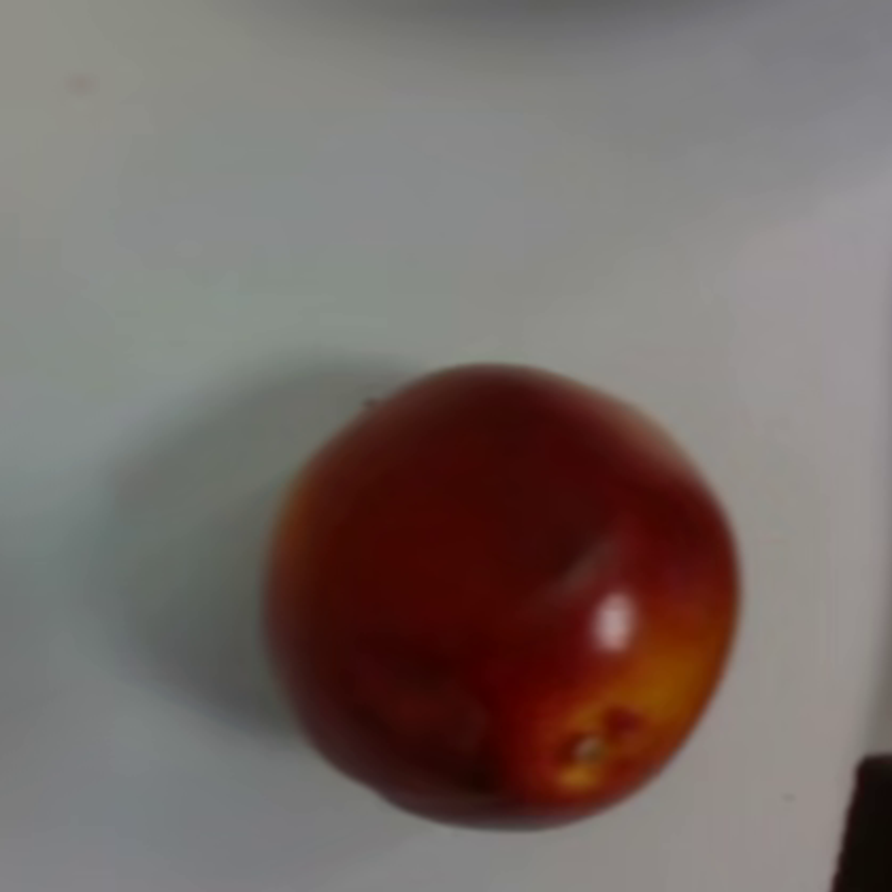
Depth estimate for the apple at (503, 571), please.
Approximately 0.160 m.
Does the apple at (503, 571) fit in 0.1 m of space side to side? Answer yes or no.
yes
